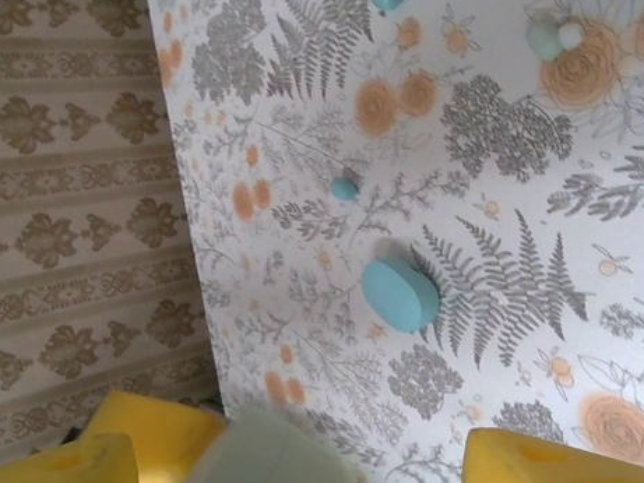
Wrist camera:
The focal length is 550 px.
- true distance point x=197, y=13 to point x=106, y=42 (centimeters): 20.2
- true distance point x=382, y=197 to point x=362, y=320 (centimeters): 10.8
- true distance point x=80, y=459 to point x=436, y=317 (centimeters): 33.2
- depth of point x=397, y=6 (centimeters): 36.1
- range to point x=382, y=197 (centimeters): 40.7
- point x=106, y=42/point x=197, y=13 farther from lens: point x=106, y=42
